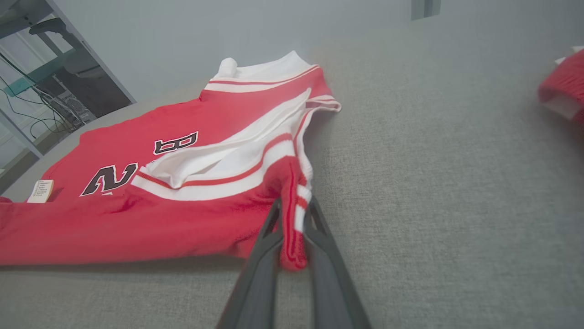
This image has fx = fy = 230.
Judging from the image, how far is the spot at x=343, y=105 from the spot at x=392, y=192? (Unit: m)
The straight-line distance between the spot at x=343, y=105 and the spot at x=392, y=192 is 0.099 m.
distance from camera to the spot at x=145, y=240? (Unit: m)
The spot at x=145, y=240 lies at roughly 0.148 m from the camera.
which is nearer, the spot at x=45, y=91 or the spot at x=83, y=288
Weighing the spot at x=45, y=91 against the spot at x=83, y=288 for camera distance, the nearer is the spot at x=83, y=288.
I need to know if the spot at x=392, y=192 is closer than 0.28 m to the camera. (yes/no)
yes
